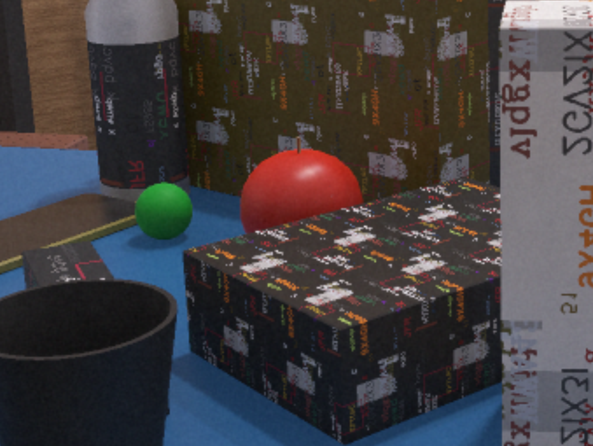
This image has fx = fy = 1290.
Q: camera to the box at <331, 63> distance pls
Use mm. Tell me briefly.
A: About 909 millimeters.
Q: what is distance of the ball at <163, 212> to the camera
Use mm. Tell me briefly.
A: Approximately 901 millimeters.
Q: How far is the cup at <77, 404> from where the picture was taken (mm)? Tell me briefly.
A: Around 552 millimeters.
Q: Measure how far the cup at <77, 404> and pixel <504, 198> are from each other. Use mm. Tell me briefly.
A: Somewhere around 199 millimeters.
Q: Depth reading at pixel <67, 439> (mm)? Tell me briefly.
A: It's 559 millimeters away.
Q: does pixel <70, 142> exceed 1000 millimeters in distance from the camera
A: yes
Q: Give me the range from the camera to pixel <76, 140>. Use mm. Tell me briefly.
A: It's 2294 millimeters away.
